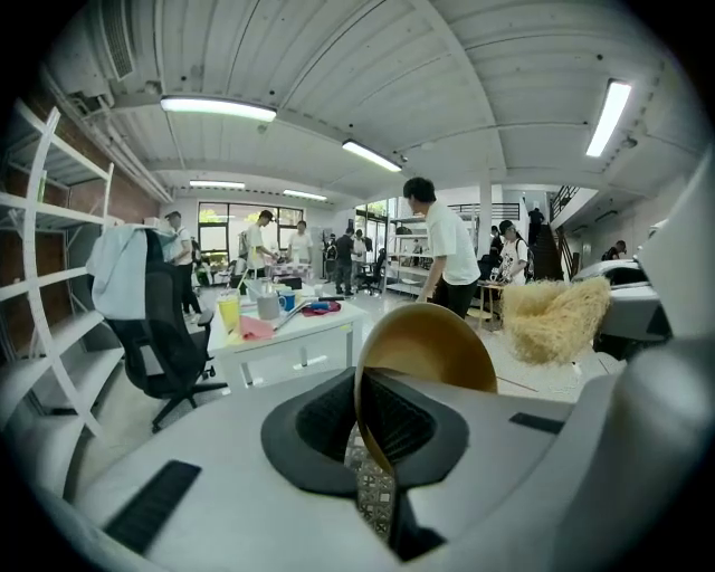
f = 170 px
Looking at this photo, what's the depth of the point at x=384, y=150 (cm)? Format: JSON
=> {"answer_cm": 248.8}
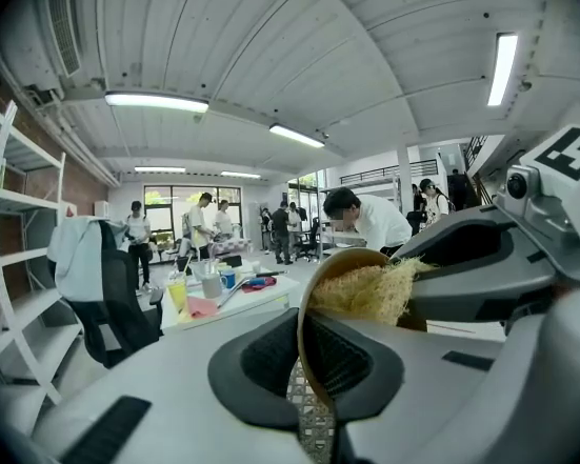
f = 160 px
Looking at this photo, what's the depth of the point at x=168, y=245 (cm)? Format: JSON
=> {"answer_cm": 434.3}
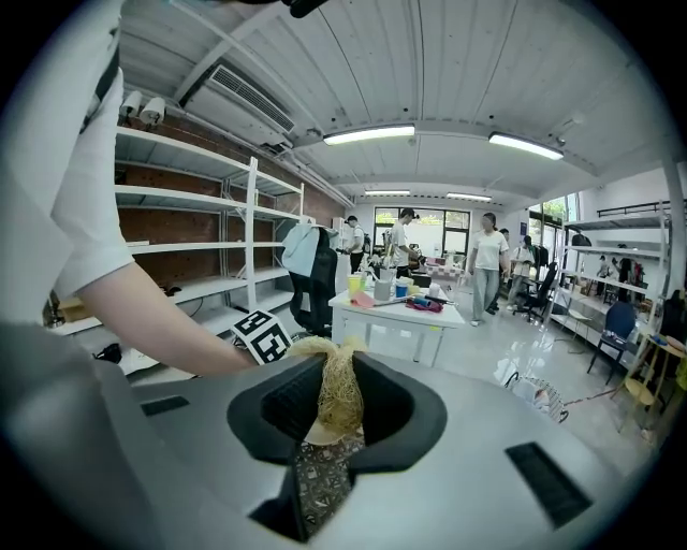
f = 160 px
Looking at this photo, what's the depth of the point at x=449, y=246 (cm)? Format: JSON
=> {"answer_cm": 463.5}
